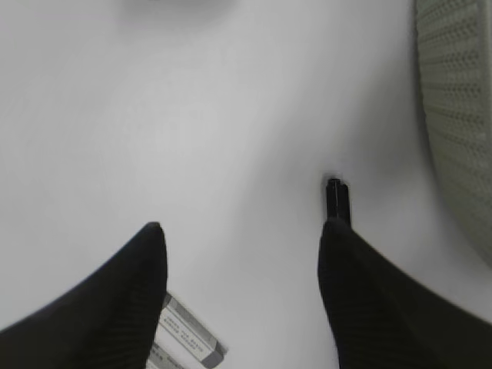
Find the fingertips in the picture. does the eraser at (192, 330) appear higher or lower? Lower
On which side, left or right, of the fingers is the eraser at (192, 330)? left
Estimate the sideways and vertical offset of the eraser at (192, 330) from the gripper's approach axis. 3.3 cm left / 12.8 cm down
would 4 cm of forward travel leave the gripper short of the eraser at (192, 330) Yes
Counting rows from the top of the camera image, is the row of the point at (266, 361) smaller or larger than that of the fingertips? Larger
